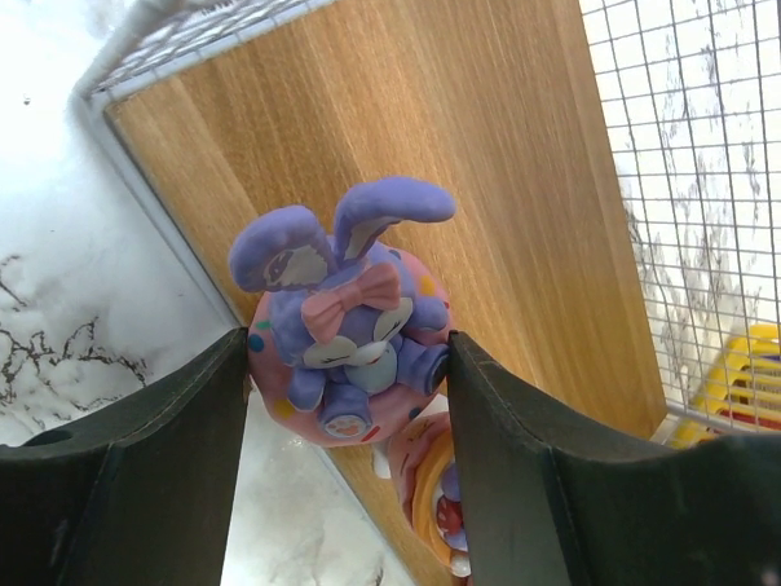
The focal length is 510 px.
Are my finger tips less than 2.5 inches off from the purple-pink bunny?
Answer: yes
